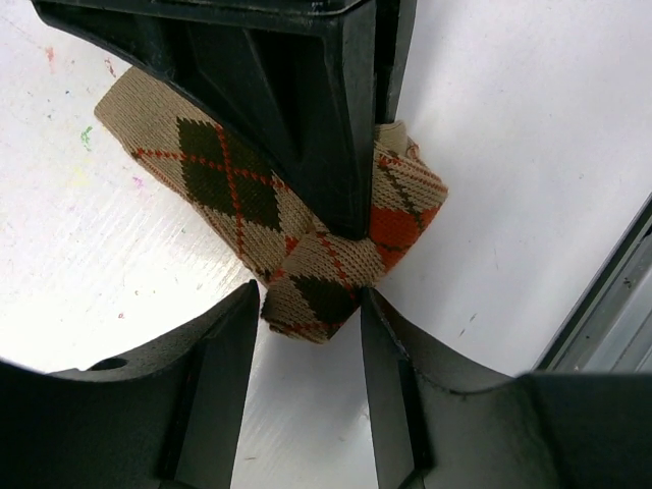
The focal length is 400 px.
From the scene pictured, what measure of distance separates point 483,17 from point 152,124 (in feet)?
0.479

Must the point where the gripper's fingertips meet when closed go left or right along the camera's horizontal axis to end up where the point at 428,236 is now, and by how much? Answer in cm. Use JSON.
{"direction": "right", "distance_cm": 5.0}

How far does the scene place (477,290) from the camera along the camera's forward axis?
0.553ft

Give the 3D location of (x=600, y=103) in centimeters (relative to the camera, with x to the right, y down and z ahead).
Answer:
(11.9, -6.2, 17.0)

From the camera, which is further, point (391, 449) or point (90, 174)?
point (90, 174)

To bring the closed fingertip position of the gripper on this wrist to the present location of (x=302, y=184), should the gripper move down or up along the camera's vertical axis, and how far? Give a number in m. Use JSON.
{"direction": "up", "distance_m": 0.038}

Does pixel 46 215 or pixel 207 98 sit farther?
pixel 46 215

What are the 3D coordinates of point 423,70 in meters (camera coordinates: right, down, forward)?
(0.043, -0.076, 0.171)

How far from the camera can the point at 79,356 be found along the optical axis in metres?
0.169

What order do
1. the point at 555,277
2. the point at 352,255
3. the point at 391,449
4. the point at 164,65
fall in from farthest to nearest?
the point at 555,277 > the point at 352,255 > the point at 164,65 > the point at 391,449

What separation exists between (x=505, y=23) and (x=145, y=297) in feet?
0.642

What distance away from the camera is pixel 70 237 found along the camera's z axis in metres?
0.171

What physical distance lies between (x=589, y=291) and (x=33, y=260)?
239 mm

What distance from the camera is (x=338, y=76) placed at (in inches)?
3.51

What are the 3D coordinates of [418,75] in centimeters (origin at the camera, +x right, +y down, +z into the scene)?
(4.0, -7.4, 17.1)

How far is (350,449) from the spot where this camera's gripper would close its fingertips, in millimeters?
72

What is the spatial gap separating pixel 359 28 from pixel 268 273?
0.304ft

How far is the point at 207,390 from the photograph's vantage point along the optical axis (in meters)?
0.086

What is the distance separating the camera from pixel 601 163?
169 mm

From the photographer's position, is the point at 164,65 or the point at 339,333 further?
the point at 339,333

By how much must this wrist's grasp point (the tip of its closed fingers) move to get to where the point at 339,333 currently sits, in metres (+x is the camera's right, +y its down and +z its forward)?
(0.012, 0.019, 0.019)

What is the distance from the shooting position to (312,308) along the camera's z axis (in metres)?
0.144

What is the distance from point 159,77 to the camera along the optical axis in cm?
11.5

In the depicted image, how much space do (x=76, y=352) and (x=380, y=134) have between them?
15.4 cm

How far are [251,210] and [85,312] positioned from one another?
0.296ft

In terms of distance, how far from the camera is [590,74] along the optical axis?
170mm

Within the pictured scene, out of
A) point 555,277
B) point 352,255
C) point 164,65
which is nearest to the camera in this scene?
point 164,65
